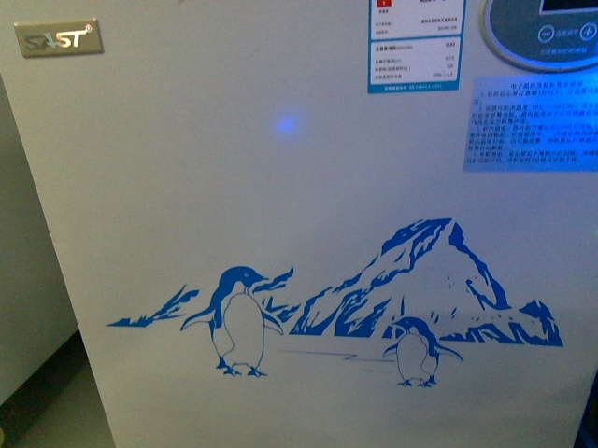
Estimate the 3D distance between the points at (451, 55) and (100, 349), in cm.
44.3
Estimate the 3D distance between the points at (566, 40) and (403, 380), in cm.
32.6
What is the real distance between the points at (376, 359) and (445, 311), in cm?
9.9
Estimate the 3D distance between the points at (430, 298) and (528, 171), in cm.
14.1
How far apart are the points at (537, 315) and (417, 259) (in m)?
0.13
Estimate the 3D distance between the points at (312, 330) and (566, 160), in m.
0.27
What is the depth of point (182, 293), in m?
0.37
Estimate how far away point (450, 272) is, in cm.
33.0
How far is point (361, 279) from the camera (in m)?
0.35
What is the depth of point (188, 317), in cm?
37.8
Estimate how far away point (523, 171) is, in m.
0.28
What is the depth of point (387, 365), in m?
0.37
